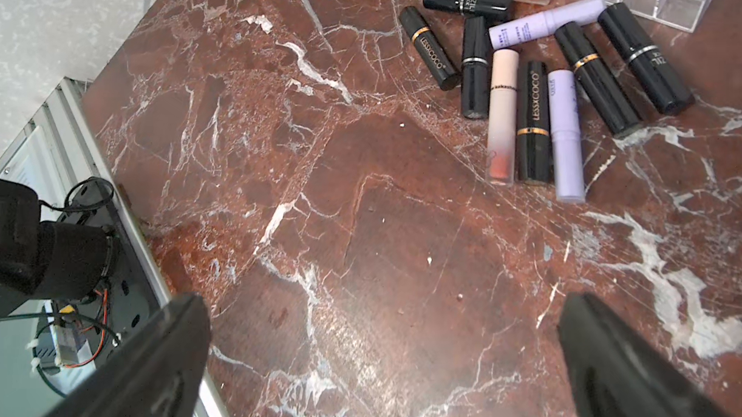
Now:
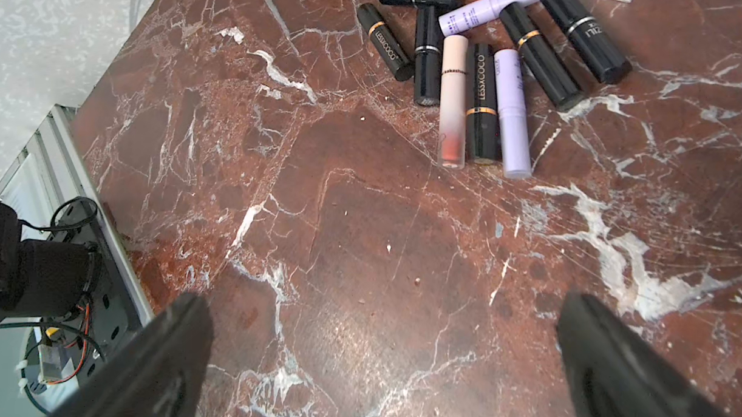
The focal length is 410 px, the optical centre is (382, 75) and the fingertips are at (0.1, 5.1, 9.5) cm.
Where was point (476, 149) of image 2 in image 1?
[528, 170]
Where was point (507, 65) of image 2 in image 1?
[562, 86]
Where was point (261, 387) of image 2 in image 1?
[292, 388]
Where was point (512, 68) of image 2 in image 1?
[568, 90]
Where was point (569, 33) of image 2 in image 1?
[631, 60]
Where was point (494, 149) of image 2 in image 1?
[546, 171]
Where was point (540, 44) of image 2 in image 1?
[600, 68]
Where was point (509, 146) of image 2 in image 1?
[563, 170]
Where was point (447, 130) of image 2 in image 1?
[496, 147]
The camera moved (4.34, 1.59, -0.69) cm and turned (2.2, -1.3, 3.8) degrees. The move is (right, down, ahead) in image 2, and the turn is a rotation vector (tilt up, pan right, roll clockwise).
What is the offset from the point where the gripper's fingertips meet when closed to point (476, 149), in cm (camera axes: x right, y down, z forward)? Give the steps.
In image 1: (528, 170)
Lens distortion: small
Without the rotation = (528, 170) rotated by (-2.2, 1.3, -3.8) degrees = (547, 177)
Shift in x = 547 - 476 = 71 px
Pixels from centre = 547 - 382 = 165 px
Depth = (focal length * move right - pixels from centre * move ahead) / shift = (410 * 4.34 - 165 * (-0.69)) / 71 = (1779.4 - (-113.85)) / 71 = 1893.25 / 71 = 26.7 cm
Right of the camera ≈ 6.1 cm
Down from the camera ≈ 4.4 cm
Offset = (right, down, depth) - fingertips = (6.1, 4.4, 26.7) - (0.1, 5.1, 9.5) = (6.0, -0.7, 17.2) cm
Would the fingertips close on that exact spot? no
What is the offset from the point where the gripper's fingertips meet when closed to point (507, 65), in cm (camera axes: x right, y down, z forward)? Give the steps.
In image 1: (562, 86)
Lens distortion: small
Without the rotation = (562, 86) rotated by (-2.2, 1.3, -3.8) degrees = (574, 90)
Shift in x = 574 - 507 = 67 px
Pixels from centre = 574 - 382 = 192 px
Depth = (focal length * move right - pixels from centre * move ahead) / shift = (410 * 4.34 - 192 * (-0.69)) / 67 = (1779.4 - (-132.48)) / 67 = 1911.88 / 67 = 28.5 cm
Right of the camera = (x - centre x) * depth / focal length = (507 - 382) * 28.5 / 410 = 8.7 cm
Down from the camera = (y - centre y) * depth / focal length = (65 - 75) * 28.5 / 410 = -0.7 cm
Offset = (right, down, depth) - fingertips = (8.7, -0.7, 28.5) - (0.1, 5.1, 9.5) = (8.6, -5.8, 19.0) cm
Would the fingertips close on that exact spot? no
